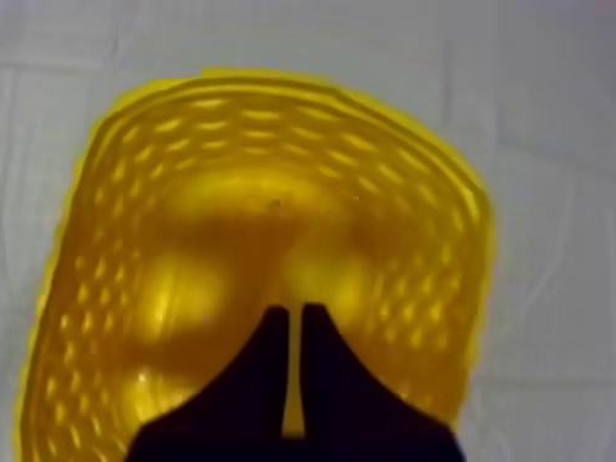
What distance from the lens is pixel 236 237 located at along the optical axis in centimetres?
28.1

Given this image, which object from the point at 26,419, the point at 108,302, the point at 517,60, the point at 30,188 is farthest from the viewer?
the point at 517,60

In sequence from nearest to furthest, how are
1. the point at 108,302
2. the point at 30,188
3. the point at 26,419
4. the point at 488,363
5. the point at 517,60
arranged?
the point at 26,419 < the point at 108,302 < the point at 30,188 < the point at 488,363 < the point at 517,60

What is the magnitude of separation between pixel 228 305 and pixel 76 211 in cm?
11.8

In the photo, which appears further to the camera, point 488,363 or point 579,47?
point 579,47

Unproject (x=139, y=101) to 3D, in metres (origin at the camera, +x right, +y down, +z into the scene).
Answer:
(-0.069, -0.053, 0.181)

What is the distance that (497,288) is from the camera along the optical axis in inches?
12.20

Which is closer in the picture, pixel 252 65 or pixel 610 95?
pixel 252 65

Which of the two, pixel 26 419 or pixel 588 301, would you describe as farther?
pixel 588 301

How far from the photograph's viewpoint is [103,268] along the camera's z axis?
0.688 feet

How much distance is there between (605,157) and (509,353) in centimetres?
19.1

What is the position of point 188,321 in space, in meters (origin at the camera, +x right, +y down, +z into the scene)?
(-0.069, 0.052, 0.268)

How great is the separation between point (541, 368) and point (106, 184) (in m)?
0.304

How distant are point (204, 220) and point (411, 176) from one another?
12.2cm

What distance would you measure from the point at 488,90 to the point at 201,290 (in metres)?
0.252

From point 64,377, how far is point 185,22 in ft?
0.781

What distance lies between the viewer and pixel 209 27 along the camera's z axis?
302 millimetres

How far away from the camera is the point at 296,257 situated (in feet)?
0.935

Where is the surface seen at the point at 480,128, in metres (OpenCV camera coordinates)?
(0.125, -0.075, 0.326)

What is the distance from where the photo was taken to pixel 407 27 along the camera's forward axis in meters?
0.329

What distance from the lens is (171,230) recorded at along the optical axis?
0.266m

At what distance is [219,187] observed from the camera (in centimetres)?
27.8

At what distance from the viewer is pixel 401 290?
10.24 inches
